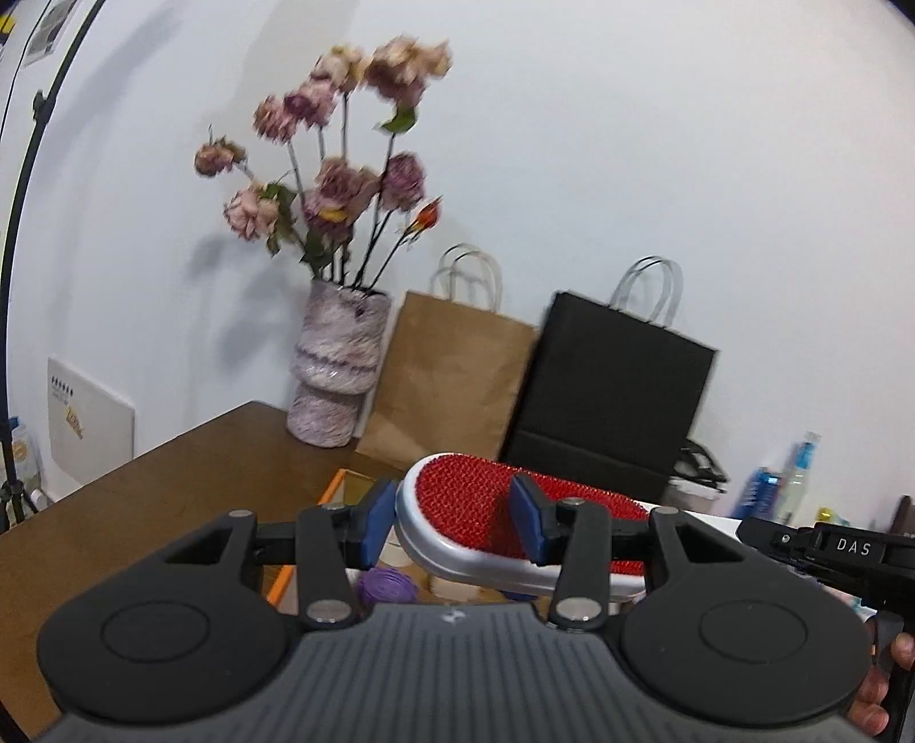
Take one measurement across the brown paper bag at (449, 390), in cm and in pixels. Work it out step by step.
Actual span: about 20.8 cm
Endpoints: (382, 369), (511, 410)
Apparent span = sqrt((511 - 382)^2 + (410 - 369)^2) = 135 px
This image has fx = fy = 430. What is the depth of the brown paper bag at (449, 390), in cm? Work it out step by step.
Depth = focal length * actual span / apparent span = 430 * 20.8 / 135 = 66.3 cm
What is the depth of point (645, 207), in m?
0.610
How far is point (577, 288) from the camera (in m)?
0.648
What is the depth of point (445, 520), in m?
0.138
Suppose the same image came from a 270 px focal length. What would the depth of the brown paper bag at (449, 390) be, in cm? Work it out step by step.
Depth = focal length * actual span / apparent span = 270 * 20.8 / 135 = 41.6 cm
